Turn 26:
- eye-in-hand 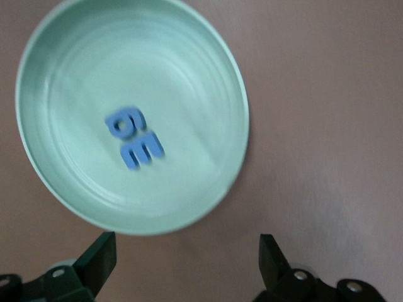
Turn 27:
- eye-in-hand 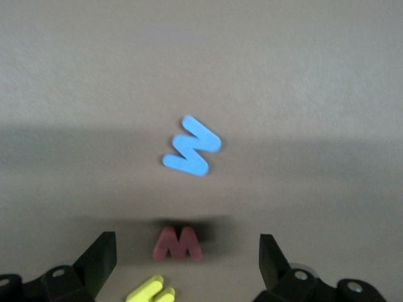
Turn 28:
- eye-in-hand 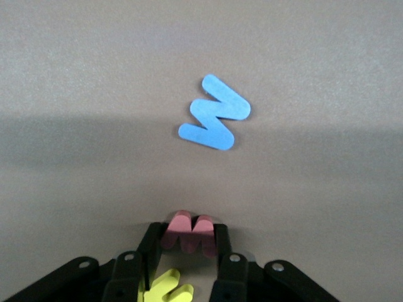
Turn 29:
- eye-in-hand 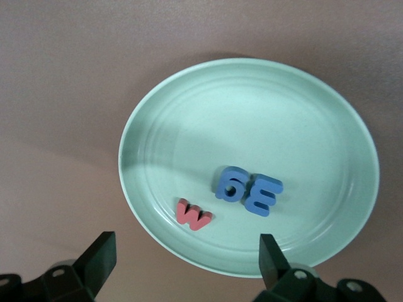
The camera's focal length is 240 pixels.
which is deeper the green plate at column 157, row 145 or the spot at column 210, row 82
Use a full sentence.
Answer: Of the green plate at column 157, row 145 and the spot at column 210, row 82, the one with the larger depth is the green plate at column 157, row 145.
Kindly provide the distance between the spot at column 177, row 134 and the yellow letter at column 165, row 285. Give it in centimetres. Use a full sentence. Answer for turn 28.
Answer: Measured point to point, the spot at column 177, row 134 and the yellow letter at column 165, row 285 are 10 cm apart.
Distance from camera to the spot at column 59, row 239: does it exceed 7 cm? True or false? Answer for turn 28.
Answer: True.
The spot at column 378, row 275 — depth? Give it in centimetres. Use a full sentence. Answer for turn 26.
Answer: The depth of the spot at column 378, row 275 is 23 cm.
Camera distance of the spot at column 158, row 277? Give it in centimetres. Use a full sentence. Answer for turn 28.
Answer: The depth of the spot at column 158, row 277 is 16 cm.
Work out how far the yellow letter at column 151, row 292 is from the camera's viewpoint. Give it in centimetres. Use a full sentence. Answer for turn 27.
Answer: The estimated depth of the yellow letter at column 151, row 292 from the camera is 18 cm.
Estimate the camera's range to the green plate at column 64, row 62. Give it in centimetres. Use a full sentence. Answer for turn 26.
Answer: Along the camera's viewing axis, the green plate at column 64, row 62 is 21 cm out.
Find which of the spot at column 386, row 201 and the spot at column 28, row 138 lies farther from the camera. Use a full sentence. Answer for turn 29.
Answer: Comparing the spot at column 28, row 138 and the spot at column 386, row 201, the more distant object is the spot at column 28, row 138.
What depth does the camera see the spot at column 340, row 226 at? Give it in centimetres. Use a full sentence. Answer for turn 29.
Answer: The z-distance from the camera to the spot at column 340, row 226 is 20 cm.
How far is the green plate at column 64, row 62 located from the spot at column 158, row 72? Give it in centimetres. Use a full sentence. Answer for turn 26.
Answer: The direct distance between the green plate at column 64, row 62 and the spot at column 158, row 72 works out to 8 cm.
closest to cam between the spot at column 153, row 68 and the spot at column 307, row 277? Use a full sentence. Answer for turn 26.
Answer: Between the spot at column 153, row 68 and the spot at column 307, row 277, the one closer to the camera is the spot at column 307, row 277.
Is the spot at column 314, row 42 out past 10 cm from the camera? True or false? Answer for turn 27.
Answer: True.
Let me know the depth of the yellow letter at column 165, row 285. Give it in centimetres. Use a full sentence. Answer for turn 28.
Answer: The yellow letter at column 165, row 285 appears at a camera distance of 15 cm.
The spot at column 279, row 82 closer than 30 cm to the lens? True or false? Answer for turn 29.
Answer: True.
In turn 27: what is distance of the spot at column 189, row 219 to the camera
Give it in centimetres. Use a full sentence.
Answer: The camera's distance to the spot at column 189, row 219 comes out to 18 cm.
